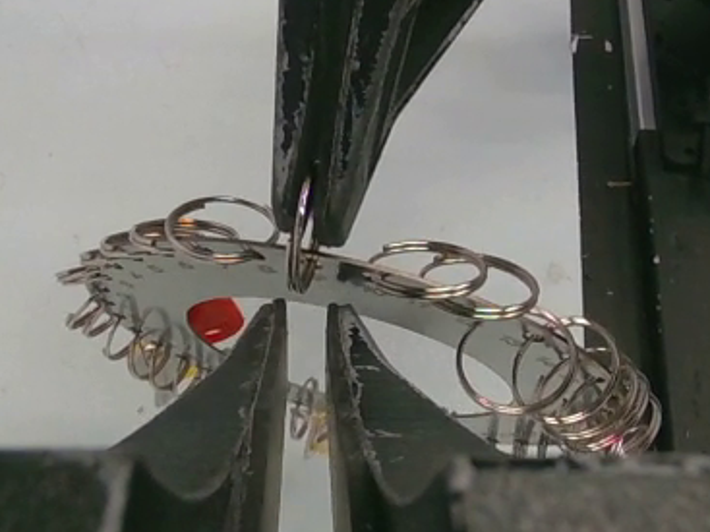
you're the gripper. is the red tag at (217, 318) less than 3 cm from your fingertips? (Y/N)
N
